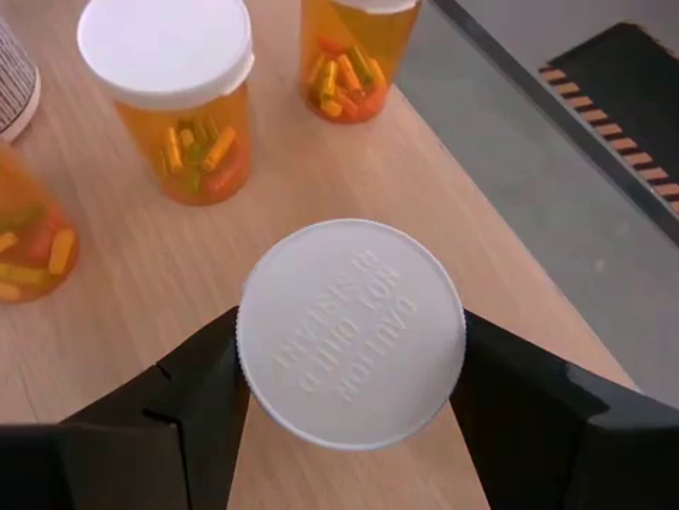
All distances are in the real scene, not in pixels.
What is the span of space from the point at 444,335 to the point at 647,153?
5.702 feet

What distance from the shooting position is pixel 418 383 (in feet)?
0.292

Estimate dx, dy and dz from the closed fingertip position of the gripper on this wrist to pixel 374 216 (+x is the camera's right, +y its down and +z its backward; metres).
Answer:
(0.009, -0.033, -0.069)

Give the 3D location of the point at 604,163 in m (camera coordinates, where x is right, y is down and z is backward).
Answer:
(0.827, -0.286, -1.470)

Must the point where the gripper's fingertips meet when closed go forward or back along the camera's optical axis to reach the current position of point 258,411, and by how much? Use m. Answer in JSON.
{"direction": "forward", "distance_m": 0.037}

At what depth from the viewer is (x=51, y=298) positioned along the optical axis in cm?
15.3

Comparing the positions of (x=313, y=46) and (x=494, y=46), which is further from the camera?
(x=494, y=46)

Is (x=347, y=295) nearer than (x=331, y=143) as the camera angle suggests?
Yes

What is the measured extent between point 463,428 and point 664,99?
1929 millimetres

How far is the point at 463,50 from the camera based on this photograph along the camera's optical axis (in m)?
1.585

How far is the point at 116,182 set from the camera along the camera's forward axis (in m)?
0.172

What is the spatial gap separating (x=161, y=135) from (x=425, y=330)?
0.091 m

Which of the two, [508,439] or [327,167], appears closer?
[508,439]

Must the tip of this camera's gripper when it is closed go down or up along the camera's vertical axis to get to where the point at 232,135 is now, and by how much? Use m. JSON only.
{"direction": "up", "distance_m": 0.056}

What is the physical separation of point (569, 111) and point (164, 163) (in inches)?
65.62

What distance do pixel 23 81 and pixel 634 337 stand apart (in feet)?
4.772

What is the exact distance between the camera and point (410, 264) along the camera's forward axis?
3.73 inches

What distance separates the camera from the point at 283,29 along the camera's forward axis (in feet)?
0.689

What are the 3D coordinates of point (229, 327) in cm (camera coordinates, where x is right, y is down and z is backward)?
(-2.2, 1.5, -9.0)

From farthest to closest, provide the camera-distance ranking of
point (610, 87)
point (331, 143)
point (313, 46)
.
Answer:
point (610, 87) > point (331, 143) > point (313, 46)

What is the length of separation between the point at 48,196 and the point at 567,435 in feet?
0.530

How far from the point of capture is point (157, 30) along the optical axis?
11.7cm

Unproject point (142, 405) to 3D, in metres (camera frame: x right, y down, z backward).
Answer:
(-0.026, 0.020, -0.059)

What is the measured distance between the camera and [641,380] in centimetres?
122.5

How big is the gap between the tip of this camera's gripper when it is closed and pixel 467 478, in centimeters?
7.4

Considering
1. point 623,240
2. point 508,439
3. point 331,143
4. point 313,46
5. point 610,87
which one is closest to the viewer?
point 508,439

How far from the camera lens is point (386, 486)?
0.469 ft
